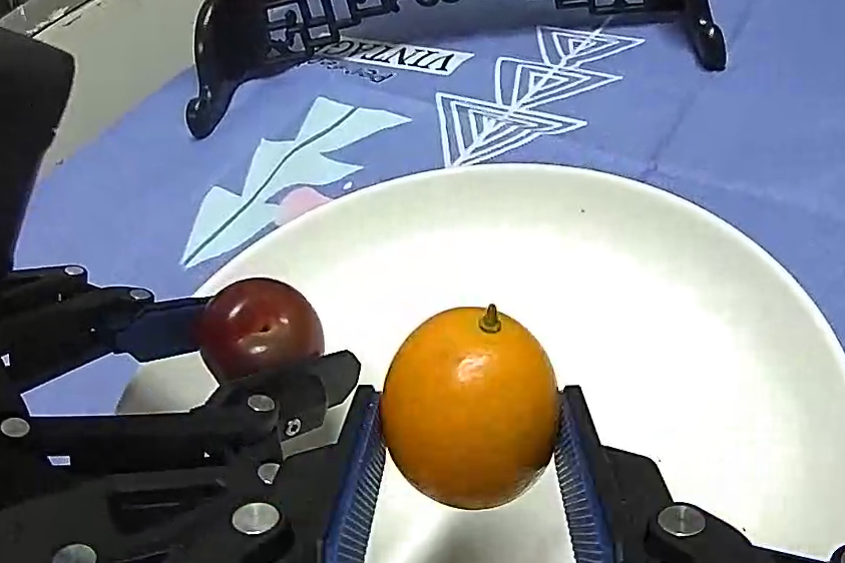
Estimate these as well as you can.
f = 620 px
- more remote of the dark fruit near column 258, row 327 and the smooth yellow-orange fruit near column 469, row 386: dark fruit
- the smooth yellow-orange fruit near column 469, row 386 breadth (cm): 3.3
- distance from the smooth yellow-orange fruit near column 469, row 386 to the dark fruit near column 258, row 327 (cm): 9.0
